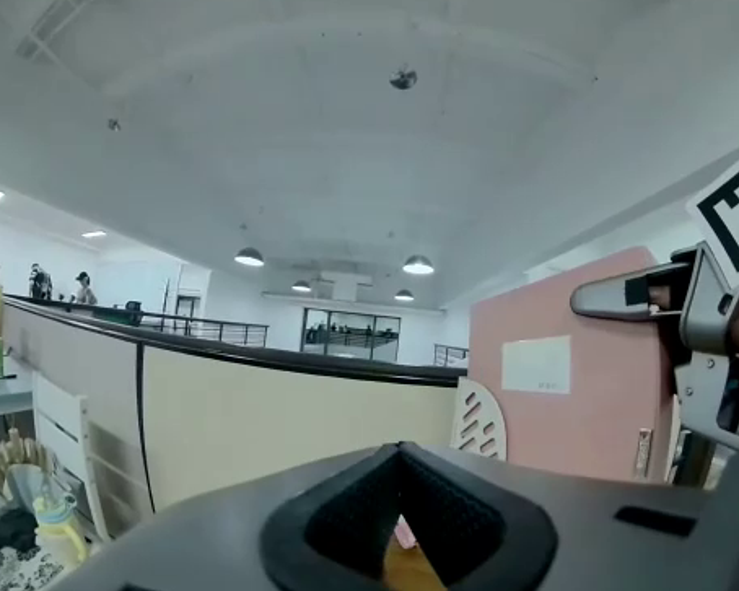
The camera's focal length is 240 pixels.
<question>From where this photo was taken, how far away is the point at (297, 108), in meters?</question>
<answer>2.4</answer>
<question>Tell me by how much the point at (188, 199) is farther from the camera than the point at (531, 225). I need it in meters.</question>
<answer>1.3</answer>
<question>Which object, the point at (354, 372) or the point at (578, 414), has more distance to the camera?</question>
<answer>point at (354, 372)</answer>
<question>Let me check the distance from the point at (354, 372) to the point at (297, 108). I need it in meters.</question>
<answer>3.1</answer>
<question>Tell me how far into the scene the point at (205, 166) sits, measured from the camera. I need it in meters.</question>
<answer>3.3</answer>
